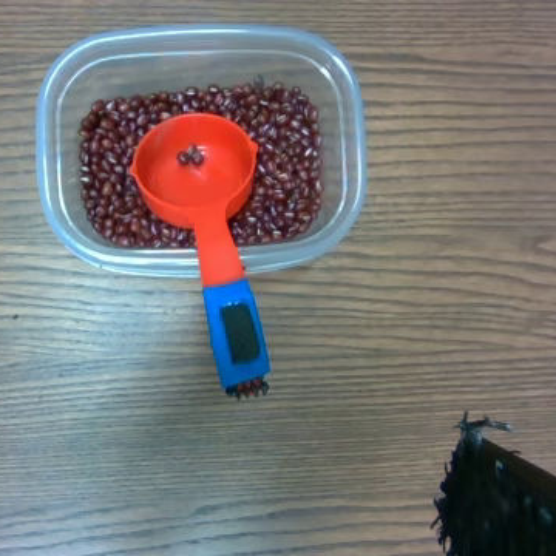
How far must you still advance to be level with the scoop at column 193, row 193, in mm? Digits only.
189
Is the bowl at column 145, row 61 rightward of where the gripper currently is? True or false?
false
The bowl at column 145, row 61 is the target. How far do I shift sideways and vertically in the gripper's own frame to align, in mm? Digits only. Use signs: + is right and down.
(-33, -65)
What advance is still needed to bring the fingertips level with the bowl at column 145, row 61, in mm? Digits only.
203
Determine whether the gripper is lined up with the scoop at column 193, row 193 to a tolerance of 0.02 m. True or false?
true
